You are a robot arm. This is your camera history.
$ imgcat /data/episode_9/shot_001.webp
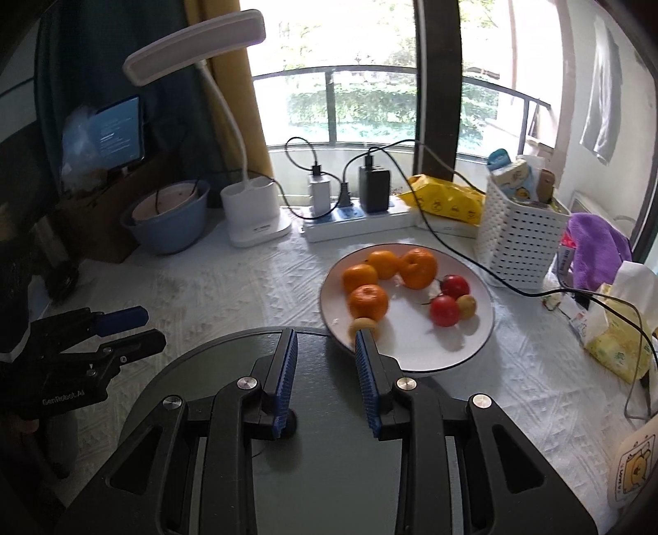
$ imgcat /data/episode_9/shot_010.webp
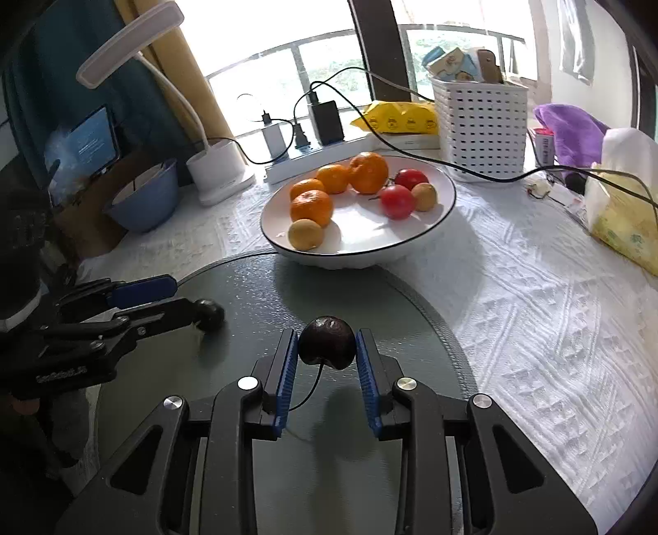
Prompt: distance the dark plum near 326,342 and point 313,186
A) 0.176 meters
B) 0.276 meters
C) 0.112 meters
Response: A) 0.176 meters

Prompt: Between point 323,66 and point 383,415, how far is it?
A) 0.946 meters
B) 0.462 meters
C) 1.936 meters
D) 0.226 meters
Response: C) 1.936 meters

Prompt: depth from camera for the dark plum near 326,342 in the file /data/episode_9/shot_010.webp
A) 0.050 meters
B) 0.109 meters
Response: B) 0.109 meters

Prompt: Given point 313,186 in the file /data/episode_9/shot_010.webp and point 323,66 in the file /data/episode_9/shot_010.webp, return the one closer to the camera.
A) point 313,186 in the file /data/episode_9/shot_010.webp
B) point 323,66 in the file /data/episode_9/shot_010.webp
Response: A) point 313,186 in the file /data/episode_9/shot_010.webp

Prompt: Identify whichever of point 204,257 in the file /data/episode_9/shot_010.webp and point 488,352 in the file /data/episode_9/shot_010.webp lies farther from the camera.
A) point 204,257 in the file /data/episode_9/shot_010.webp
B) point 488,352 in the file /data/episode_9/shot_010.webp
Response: A) point 204,257 in the file /data/episode_9/shot_010.webp

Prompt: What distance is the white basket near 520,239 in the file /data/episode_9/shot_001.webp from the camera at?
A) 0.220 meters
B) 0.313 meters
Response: A) 0.220 meters

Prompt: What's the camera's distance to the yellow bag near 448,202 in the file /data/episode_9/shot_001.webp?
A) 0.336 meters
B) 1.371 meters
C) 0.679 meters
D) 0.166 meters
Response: A) 0.336 meters

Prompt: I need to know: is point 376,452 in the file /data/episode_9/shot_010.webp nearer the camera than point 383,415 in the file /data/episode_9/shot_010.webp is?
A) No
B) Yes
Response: A) No

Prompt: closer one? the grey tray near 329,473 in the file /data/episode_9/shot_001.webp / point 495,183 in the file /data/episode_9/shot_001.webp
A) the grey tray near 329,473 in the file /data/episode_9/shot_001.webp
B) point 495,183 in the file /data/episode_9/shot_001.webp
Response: A) the grey tray near 329,473 in the file /data/episode_9/shot_001.webp

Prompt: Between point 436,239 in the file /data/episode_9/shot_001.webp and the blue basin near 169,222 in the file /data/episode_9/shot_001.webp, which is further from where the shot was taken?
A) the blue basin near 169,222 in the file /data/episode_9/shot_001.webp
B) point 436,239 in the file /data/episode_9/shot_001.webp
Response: B) point 436,239 in the file /data/episode_9/shot_001.webp

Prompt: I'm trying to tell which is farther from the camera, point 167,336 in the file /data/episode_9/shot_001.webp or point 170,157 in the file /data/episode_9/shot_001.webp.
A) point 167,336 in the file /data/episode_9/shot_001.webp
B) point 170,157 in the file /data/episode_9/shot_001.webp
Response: B) point 170,157 in the file /data/episode_9/shot_001.webp

